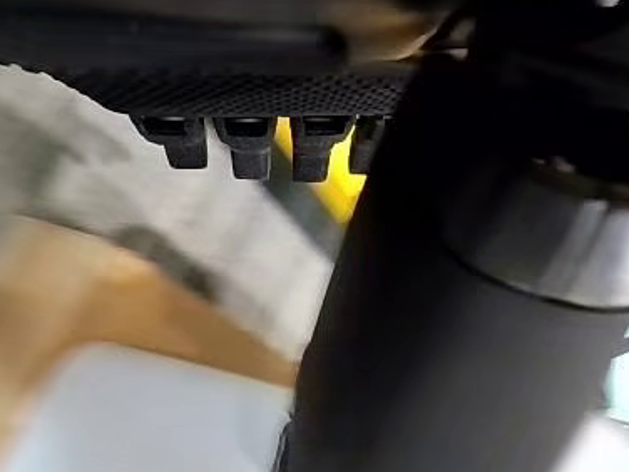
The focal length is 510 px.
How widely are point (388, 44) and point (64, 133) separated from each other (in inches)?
20.66

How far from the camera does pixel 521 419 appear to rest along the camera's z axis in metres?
0.07

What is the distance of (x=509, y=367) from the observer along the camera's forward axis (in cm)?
7.0

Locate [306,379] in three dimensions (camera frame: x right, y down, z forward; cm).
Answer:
(-0.1, 2.4, 8.7)

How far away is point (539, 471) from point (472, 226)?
42mm

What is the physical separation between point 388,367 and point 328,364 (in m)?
0.01

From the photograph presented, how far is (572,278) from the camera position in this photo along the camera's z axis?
63mm

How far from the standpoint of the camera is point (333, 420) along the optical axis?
82 millimetres

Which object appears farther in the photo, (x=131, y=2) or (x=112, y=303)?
(x=112, y=303)

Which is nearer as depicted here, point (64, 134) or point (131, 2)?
point (131, 2)

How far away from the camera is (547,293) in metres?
0.06

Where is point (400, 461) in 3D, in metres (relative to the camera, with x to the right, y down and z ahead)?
(0.013, 0.034, 0.080)

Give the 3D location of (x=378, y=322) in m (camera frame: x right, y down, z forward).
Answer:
(0.009, 0.012, 0.073)

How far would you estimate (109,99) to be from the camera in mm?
87

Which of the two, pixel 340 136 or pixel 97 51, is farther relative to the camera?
pixel 340 136

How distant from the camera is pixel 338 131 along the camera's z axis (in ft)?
0.42

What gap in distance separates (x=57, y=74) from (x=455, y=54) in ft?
0.18

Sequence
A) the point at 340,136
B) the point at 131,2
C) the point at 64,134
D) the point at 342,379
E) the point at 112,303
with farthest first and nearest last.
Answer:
the point at 64,134, the point at 112,303, the point at 340,136, the point at 342,379, the point at 131,2

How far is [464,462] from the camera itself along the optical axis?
0.08 meters

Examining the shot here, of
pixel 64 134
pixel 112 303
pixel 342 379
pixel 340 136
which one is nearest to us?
pixel 342 379

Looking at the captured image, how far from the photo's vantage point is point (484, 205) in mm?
61

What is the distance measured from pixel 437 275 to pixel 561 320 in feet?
0.05

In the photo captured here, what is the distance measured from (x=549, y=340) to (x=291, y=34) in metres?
0.05
